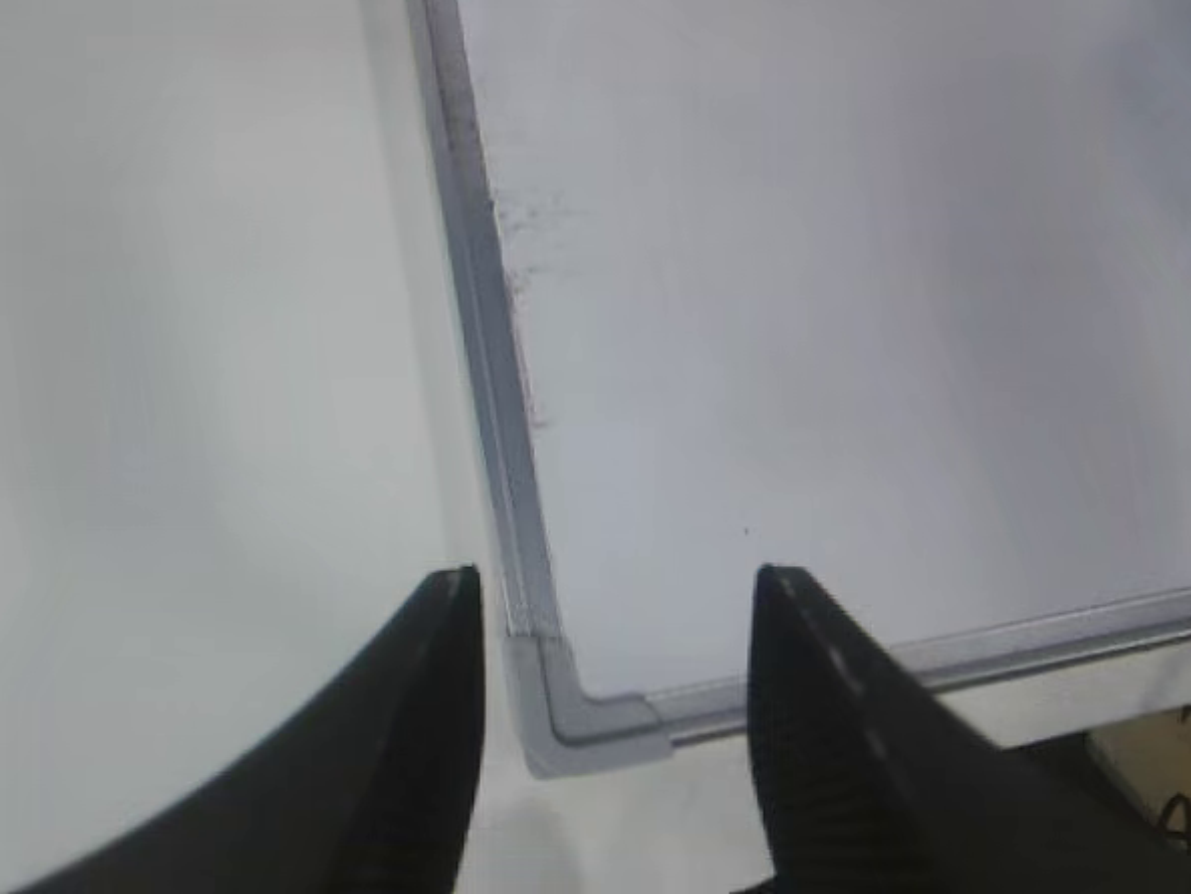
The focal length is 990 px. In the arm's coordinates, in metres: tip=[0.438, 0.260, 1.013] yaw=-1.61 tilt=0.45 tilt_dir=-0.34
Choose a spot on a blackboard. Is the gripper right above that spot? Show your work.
Blackboard: pixel (543, 702)
Where the gripper would land: (522, 523)
Offset right in the image ≈ 0.007 m
Offset up in the image ≈ -0.056 m
Image right, in the arm's axes = (cos(yaw), sin(yaw)) = (cos(-1.61), sin(-1.61)) = (-0.039, -0.999)
Image up, in the arm's axes = (-sin(yaw), cos(yaw)) = (0.999, -0.039)
Move = offset right × image right + offset up × image up = 0.007 × (-0.039, -0.999) + (-0.056) × (0.999, -0.039) = (-0.056, -0.005) m
Goal = tip + move = (0.438, 0.260) + (-0.056, -0.005) = (0.382, 0.255) m
Distance to move = √((-0.056)² + (-0.005)²) = 0.056 m
Lined up (within 0.02 m)? 0.056 ≥ 0.02, so no
